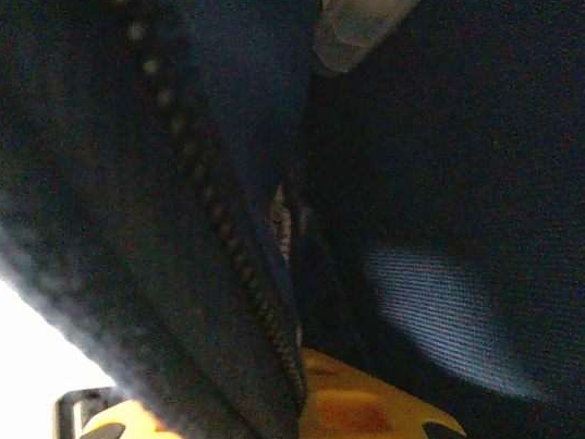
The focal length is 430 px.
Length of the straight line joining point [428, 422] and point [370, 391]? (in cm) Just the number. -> 1.1
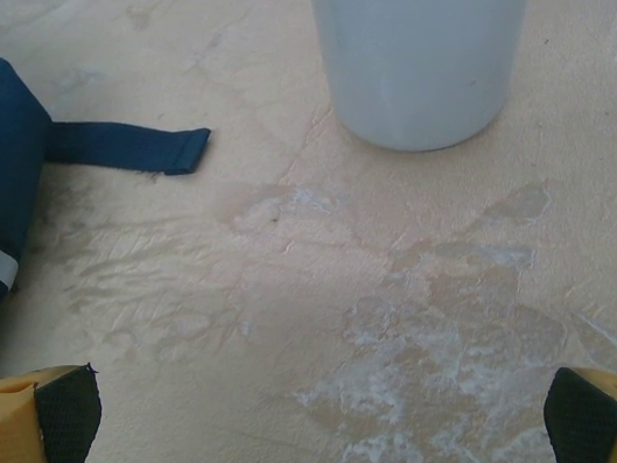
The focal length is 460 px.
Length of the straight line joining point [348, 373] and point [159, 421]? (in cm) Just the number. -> 6.0
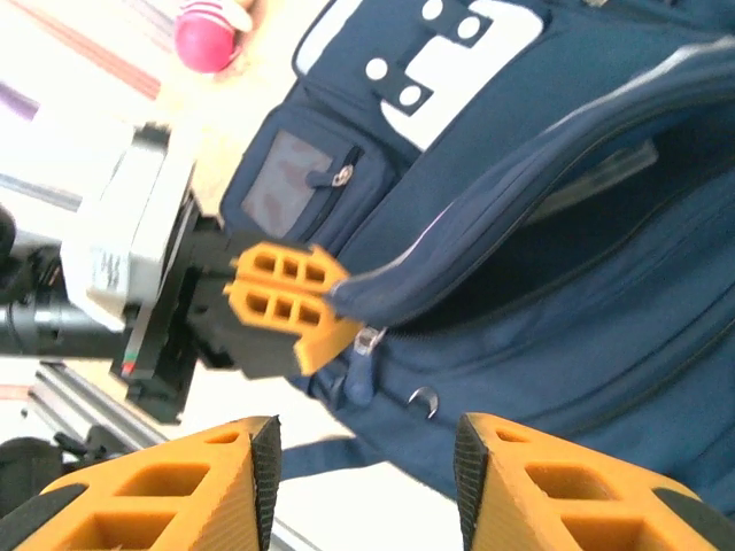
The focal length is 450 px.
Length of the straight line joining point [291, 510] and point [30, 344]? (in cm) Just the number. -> 26.1
